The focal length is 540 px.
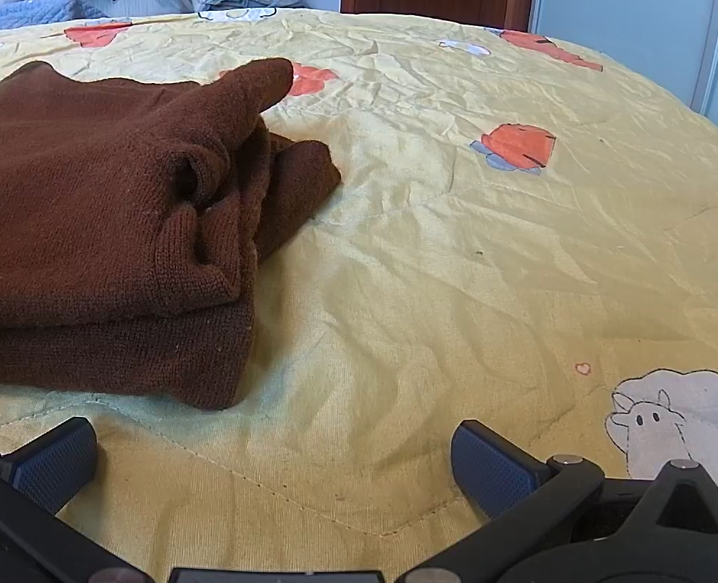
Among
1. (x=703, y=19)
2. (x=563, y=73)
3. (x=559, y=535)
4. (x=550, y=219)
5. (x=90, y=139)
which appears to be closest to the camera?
(x=559, y=535)

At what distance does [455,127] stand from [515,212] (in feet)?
0.34

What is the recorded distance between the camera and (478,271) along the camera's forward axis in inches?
9.29

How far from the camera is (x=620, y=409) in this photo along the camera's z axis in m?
0.18

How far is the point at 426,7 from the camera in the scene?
2262 millimetres

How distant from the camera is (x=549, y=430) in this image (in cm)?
17.4

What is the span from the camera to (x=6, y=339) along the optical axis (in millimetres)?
151

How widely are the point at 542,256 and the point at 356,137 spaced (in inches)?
5.47

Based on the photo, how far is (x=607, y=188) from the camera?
1.075 ft

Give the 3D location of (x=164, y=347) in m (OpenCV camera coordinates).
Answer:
(-0.059, 0.017, 0.157)

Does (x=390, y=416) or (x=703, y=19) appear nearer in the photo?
(x=390, y=416)

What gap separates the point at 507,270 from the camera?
9.46 inches

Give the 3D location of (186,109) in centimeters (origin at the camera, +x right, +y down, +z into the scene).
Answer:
(-7.3, -7.9, 21.5)

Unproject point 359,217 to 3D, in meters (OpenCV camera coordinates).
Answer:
(0.001, -0.035, 0.257)

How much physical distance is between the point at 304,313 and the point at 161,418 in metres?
0.07

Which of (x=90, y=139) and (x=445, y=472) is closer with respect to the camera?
(x=445, y=472)

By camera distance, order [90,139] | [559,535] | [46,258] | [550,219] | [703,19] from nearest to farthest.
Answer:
[559,535]
[46,258]
[90,139]
[550,219]
[703,19]

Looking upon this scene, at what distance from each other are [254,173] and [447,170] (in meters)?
0.13

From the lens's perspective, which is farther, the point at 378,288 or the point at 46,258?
the point at 378,288

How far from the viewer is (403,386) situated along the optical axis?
7.14 inches

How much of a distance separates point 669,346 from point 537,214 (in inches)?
4.13

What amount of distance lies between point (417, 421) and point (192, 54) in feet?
1.39

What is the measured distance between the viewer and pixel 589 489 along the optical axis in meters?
0.08
